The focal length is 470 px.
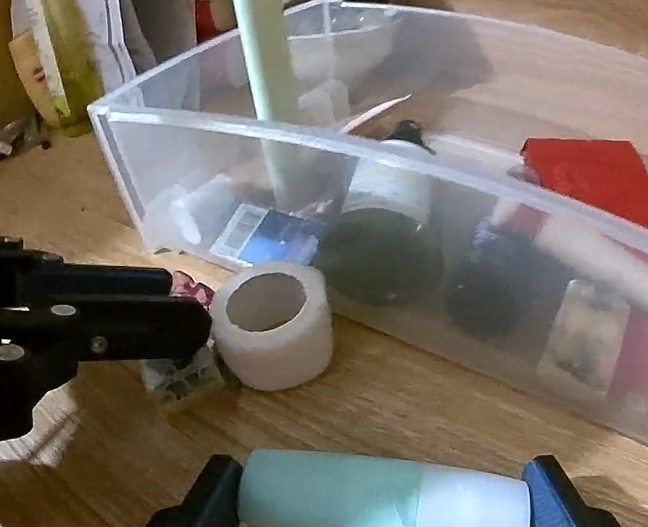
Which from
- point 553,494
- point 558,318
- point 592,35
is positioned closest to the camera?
point 553,494

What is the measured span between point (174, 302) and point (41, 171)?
0.271 meters

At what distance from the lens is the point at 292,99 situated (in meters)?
0.169

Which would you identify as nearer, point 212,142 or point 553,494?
point 553,494

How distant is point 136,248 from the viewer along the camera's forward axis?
22.4 centimetres

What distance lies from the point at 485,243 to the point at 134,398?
12.8cm

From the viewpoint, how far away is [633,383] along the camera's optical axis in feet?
0.348

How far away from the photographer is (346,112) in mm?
292

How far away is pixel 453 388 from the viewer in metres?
0.144

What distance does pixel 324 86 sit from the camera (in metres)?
0.280

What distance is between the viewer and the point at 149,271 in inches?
6.25

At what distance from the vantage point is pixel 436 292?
133 mm

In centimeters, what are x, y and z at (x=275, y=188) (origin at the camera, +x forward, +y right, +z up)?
(14.2, -1.5, 2.3)

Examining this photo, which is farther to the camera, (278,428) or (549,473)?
(278,428)

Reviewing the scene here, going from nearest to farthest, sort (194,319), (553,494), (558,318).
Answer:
(553,494) → (558,318) → (194,319)

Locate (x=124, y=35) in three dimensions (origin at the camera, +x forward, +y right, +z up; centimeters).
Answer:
(27.3, -13.5, 15.7)

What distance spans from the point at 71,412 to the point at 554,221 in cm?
17.0

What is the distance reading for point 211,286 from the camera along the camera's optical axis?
0.638ft

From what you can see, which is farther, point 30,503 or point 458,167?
point 30,503

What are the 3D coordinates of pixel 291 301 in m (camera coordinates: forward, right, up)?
(0.160, -0.011, -0.013)

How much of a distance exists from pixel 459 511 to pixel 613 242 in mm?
68

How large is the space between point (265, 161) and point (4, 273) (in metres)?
0.094

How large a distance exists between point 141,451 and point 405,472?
0.297ft
